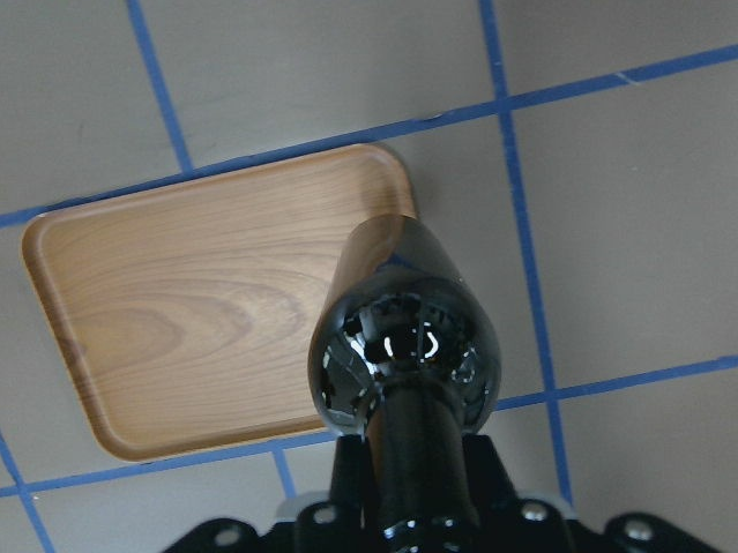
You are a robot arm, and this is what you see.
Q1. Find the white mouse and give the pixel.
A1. The camera can't see the white mouse from here.

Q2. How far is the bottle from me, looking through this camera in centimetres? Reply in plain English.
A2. It's about 17.9cm away.

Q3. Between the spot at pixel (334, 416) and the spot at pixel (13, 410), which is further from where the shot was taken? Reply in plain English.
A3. That would be the spot at pixel (13, 410).

